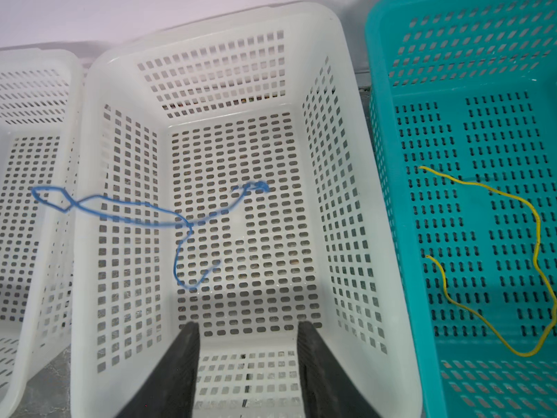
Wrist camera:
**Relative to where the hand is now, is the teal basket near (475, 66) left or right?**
right

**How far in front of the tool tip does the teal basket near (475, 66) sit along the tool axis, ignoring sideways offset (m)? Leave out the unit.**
0.237

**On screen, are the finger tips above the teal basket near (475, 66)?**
no

